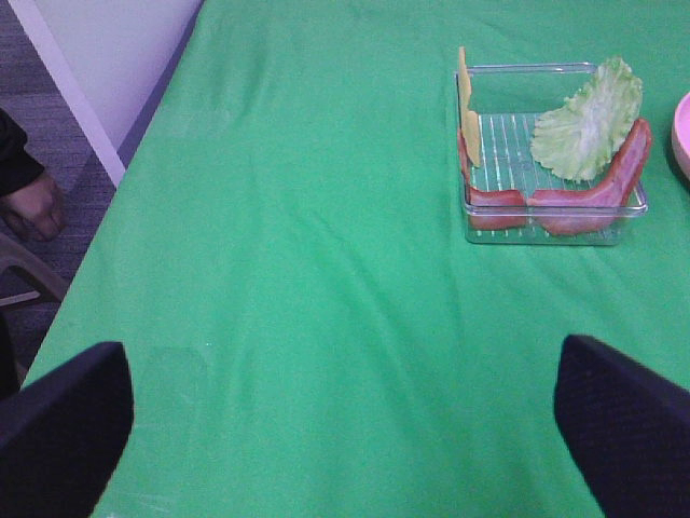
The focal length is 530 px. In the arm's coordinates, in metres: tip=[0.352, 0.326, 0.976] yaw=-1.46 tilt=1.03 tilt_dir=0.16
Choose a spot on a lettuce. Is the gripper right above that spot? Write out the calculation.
Lettuce: pixel (587, 121)
Going straight down, the gripper lands: below the picture
Gap right in the picture ≈ 0.206 m
Gap up in the picture ≈ 0.325 m
Picture right, in the arm's axes = (cos(yaw), sin(yaw)) = (cos(-1.46), sin(-1.46)) = (0.111, -0.994)
Picture up, in the arm's axes = (-sin(yaw), cos(yaw)) = (0.994, 0.111)
Move = gap right × picture right + gap up × picture up = 0.206 × (0.111, -0.994) + 0.325 × (0.994, 0.111) = (0.346, -0.169) m
Goal = tip + move = (0.352, 0.326) + (0.346, -0.169) = (0.698, 0.157) m
Distance to move = √(0.346² + (-0.169)²) = 0.385 m
Lined up (within 0.02 m)? 0.385 ≥ 0.02, so no
